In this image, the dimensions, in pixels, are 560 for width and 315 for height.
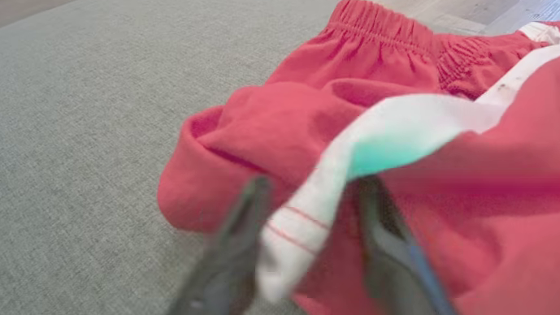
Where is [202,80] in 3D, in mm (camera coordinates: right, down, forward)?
(-49, -49, 259)

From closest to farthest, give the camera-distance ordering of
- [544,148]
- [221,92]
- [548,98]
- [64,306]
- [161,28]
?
[544,148], [548,98], [64,306], [221,92], [161,28]

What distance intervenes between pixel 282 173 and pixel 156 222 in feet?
0.278

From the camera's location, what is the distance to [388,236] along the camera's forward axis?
82mm

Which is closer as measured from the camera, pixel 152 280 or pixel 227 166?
pixel 227 166

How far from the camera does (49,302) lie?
0.158 meters

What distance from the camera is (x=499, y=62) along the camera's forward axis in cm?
20.3

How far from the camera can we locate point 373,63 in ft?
0.598

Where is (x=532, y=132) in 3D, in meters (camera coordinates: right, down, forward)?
(0.071, -0.007, 0.108)

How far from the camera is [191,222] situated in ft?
0.471

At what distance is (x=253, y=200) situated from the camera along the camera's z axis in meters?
0.094

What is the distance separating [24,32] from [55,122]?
0.195 m

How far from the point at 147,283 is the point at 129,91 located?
0.146 meters

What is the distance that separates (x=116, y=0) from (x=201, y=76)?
21.9cm

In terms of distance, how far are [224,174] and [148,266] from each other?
0.192ft

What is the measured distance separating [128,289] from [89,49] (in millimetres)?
228

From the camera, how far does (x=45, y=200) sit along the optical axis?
7.81 inches

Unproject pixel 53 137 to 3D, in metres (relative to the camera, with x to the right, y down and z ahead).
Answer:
(-0.128, -0.011, 0.235)

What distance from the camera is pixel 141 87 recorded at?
26.3 centimetres

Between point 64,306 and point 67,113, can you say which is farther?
point 67,113

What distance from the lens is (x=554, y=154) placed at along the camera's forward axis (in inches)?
4.09

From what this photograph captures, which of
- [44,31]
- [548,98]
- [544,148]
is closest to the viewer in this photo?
[544,148]

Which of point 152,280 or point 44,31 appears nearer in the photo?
point 152,280
